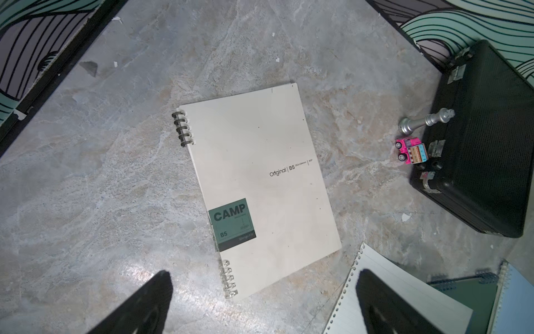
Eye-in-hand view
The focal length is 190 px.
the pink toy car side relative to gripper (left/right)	right
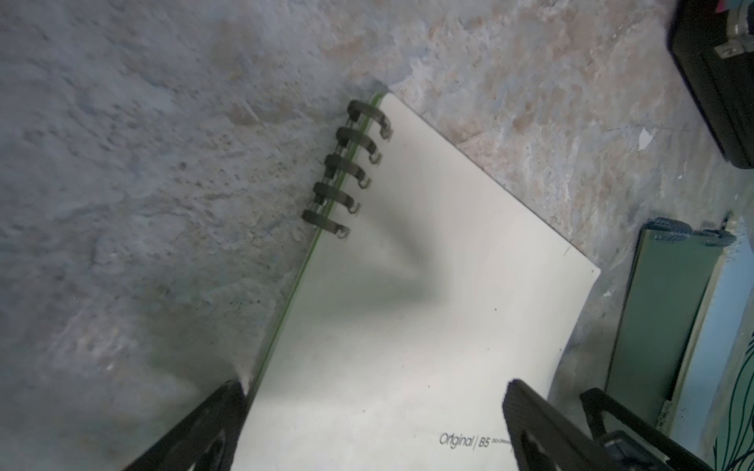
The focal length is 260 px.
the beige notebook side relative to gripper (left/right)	right
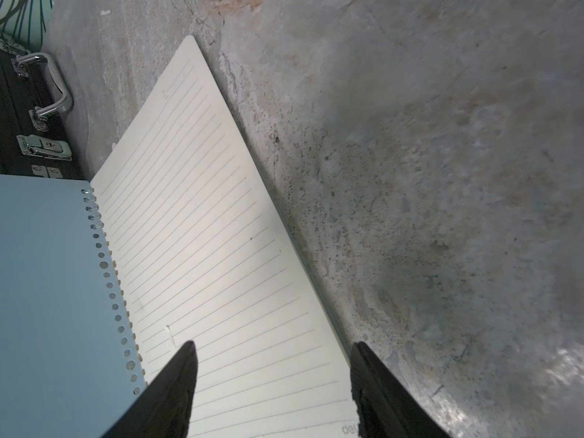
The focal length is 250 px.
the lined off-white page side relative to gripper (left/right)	left
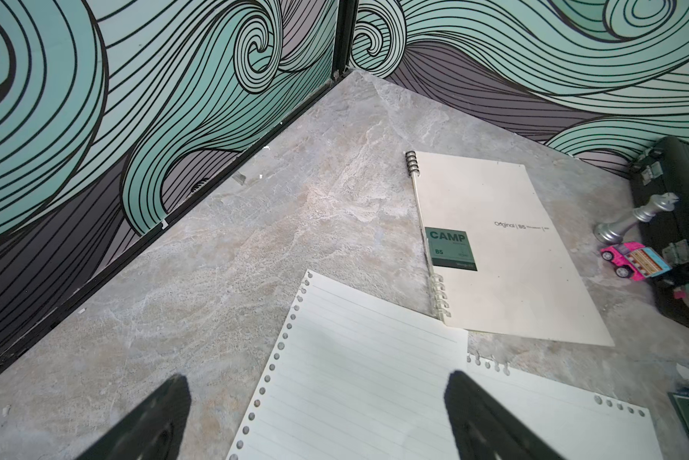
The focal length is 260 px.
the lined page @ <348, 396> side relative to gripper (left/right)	right
